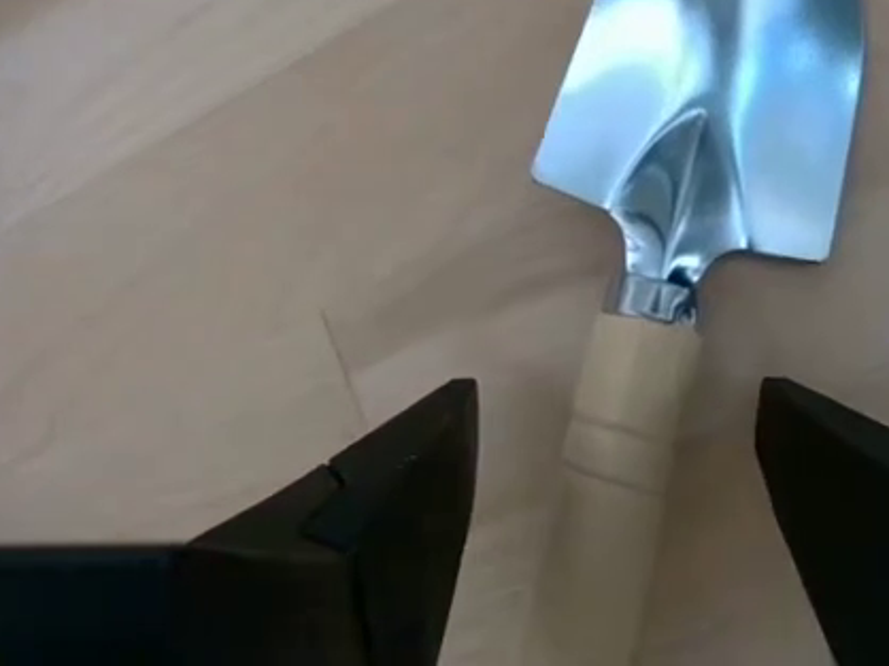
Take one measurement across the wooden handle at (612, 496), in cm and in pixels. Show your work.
Physical size ≈ 1.5 cm
Endpoints: (565, 486), (663, 507)
Apparent size = √((663 - 565)² + (507 - 486)²) = 100 px
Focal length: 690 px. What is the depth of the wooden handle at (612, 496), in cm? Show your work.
Distance = focal length · physical size / apparent size = 690 · 1.5 / 100 = 10.3 cm
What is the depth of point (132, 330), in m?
0.140
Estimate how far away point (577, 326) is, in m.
0.116
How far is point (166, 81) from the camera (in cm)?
14.2
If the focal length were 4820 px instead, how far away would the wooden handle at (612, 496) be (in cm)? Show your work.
Distance = focal length · physical size / apparent size = 4820 · 1.5 / 100 = 72.3 cm
